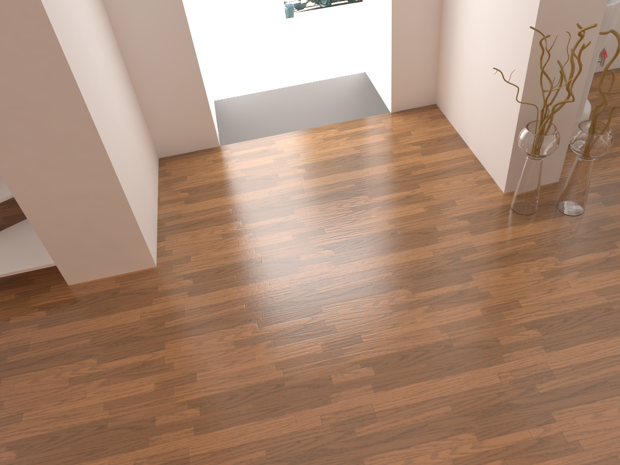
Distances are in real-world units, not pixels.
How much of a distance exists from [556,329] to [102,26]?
2854mm

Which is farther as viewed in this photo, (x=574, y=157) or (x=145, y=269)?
(x=574, y=157)

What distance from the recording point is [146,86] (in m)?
3.52

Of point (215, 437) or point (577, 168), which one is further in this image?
point (577, 168)

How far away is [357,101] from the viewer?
473 centimetres

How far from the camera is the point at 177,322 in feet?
9.07

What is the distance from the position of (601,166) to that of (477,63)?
1010mm

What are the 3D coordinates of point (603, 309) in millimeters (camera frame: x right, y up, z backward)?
(1398, -365, -2559)

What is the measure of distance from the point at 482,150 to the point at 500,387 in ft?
5.36

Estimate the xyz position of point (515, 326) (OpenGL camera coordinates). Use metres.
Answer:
(0.97, -0.45, -2.54)

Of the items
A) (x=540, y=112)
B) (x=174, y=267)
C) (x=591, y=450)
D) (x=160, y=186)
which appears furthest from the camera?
(x=160, y=186)

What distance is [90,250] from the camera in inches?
114

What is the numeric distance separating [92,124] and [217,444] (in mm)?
1515

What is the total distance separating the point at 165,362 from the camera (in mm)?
2589

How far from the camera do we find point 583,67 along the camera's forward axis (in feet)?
9.02

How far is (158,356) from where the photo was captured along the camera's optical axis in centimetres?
262

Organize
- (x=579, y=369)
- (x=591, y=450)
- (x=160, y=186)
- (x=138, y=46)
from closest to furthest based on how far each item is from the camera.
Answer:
(x=591, y=450)
(x=579, y=369)
(x=138, y=46)
(x=160, y=186)

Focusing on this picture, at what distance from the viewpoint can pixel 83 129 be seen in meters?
2.44

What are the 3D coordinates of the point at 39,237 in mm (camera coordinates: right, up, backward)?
(-1405, -27, -2784)

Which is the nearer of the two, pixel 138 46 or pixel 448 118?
pixel 138 46

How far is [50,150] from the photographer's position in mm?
2475

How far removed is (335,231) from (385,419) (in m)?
1.19

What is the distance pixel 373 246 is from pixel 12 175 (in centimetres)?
186
